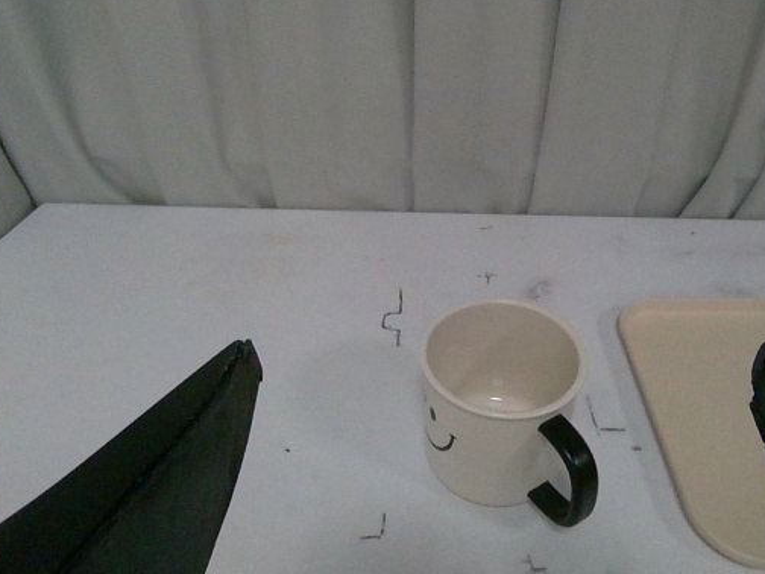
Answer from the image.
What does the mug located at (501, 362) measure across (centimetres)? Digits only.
8.1
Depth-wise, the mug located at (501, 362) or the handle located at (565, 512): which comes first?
handle
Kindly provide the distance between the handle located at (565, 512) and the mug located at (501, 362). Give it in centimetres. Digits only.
10.2
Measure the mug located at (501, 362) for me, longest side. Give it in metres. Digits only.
0.117
